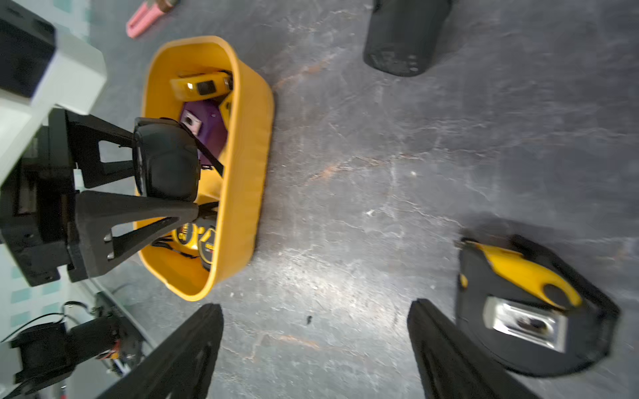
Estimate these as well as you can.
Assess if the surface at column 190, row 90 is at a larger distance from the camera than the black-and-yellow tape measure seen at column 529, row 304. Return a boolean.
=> true
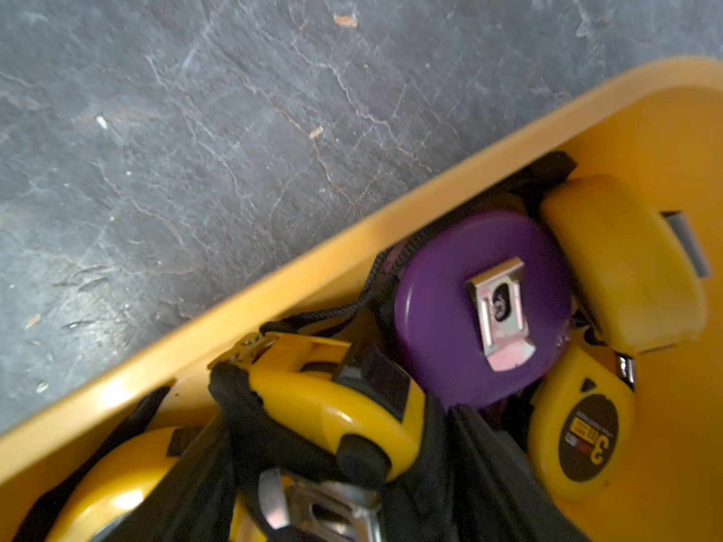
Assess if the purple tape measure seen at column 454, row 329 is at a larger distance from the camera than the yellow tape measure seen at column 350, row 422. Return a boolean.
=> true
